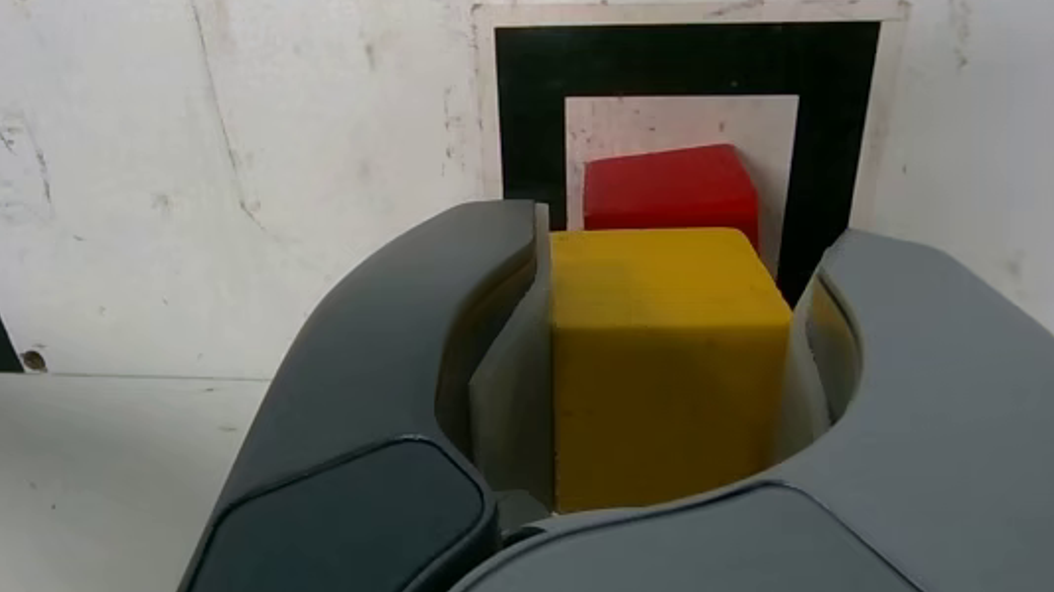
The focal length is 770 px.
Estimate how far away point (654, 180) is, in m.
0.18
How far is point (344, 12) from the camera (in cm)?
19.6
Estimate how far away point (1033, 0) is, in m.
0.18
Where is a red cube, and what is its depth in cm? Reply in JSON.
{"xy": [689, 186], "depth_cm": 17.9}
